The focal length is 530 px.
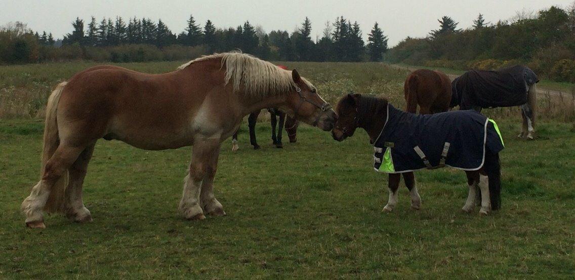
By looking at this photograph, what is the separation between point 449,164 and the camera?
6.09m

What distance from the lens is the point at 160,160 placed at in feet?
36.9

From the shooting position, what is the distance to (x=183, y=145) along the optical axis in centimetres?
638

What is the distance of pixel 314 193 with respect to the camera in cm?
796

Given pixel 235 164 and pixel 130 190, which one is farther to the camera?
pixel 235 164

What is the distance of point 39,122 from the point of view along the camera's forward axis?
15633mm

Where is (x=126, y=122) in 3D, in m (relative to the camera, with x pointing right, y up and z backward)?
(-1.81, 0.20, -5.93)

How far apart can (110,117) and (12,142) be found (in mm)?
9153

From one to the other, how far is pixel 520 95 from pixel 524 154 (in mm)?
2226

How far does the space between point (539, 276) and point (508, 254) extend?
56 centimetres

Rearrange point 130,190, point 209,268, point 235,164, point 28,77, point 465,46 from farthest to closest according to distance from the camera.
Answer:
point 465,46 → point 28,77 → point 235,164 → point 130,190 → point 209,268

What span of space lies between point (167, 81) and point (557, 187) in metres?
5.72

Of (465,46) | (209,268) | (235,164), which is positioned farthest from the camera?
(465,46)

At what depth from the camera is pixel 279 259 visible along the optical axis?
4758 mm

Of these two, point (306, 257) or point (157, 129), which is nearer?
point (306, 257)

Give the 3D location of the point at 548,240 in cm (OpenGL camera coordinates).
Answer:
(250, -97, -505)

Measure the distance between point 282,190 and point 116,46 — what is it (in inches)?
2555

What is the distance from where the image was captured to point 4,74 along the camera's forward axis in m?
33.2

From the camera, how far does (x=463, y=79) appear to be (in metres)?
12.6

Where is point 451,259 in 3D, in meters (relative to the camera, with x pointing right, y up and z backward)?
(1.43, -1.04, -4.60)

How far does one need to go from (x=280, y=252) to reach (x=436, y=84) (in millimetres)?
7792

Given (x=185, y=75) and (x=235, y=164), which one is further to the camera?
(x=235, y=164)

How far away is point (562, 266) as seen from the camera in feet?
14.1
